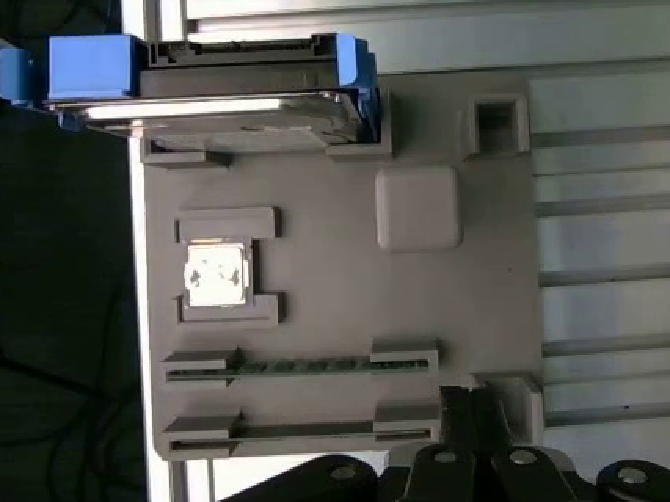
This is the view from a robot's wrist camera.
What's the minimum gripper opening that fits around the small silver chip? ~3.5 centimeters
